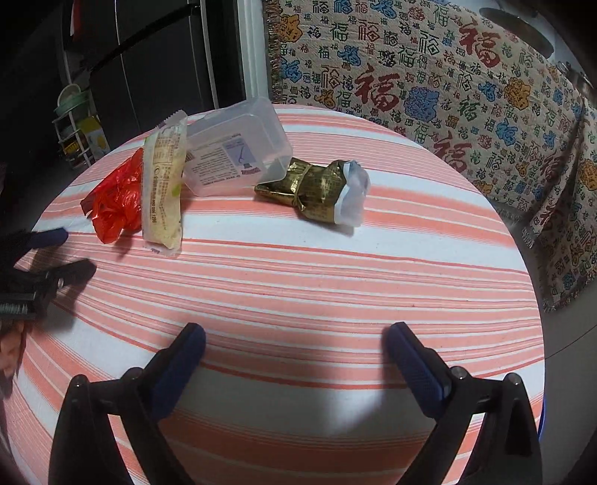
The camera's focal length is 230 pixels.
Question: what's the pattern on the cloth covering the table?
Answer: It has red or coral stripes on white.

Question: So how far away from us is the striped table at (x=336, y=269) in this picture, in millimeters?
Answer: 141 mm

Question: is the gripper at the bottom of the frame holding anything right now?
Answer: No, it's empty.

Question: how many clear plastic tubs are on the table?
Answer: There is one clear plastic tub.

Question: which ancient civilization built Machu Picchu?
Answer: The Inca built Machu Picchu in the 15th century.

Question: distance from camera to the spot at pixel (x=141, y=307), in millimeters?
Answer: 124 mm

